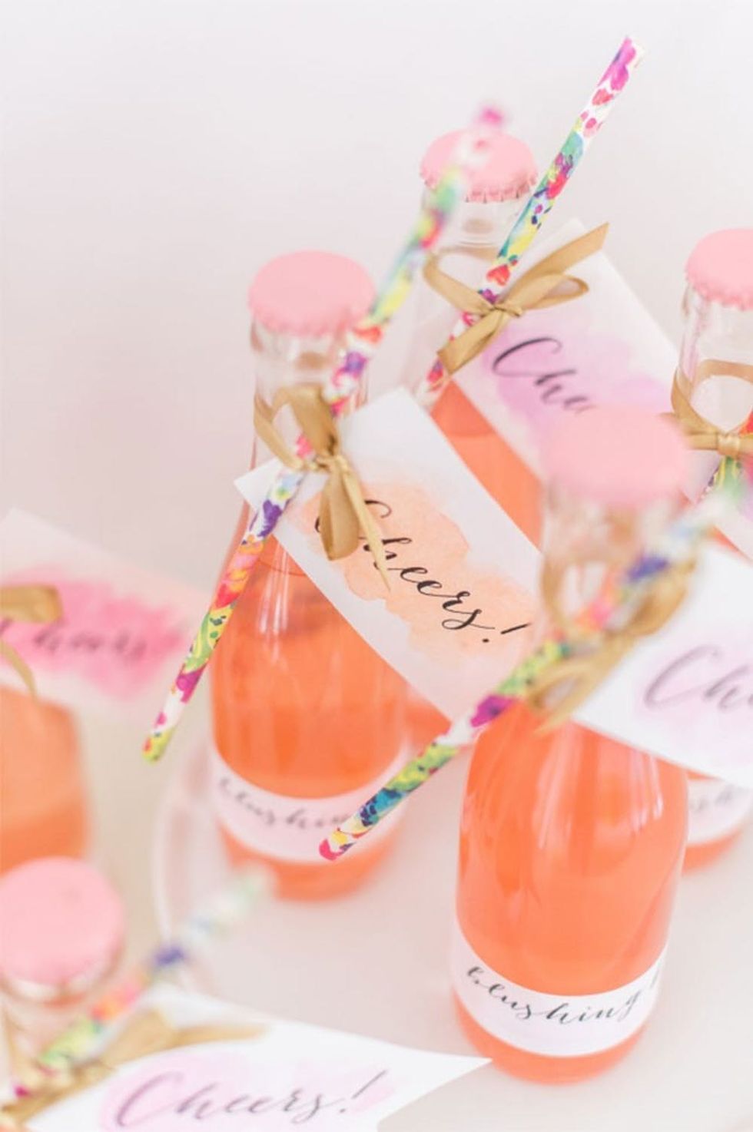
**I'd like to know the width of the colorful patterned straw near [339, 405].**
0.005 meters

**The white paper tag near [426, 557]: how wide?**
0.052 meters

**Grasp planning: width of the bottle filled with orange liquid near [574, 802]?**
0.060 meters

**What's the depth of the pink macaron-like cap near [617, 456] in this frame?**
0.471 meters

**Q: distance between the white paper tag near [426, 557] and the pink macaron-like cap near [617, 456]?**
0.121 meters

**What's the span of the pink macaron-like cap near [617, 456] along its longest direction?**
0.031 meters

